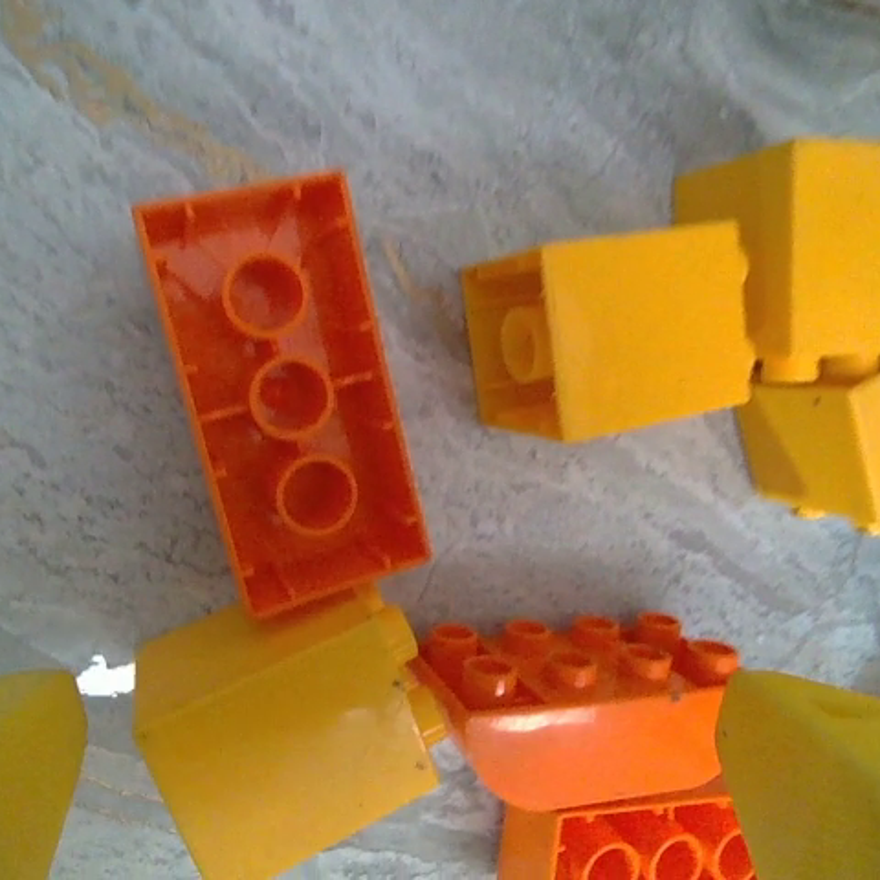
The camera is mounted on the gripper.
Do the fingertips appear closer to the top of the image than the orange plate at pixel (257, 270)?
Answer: no
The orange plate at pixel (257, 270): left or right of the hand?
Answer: left
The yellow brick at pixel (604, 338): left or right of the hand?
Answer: right
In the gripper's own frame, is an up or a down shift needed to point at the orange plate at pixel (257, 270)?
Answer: up
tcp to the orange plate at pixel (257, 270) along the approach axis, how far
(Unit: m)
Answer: roughly 0.042 m
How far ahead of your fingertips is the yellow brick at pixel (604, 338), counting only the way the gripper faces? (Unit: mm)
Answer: roughly 43 mm
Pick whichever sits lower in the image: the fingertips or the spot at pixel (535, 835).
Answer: the spot at pixel (535, 835)
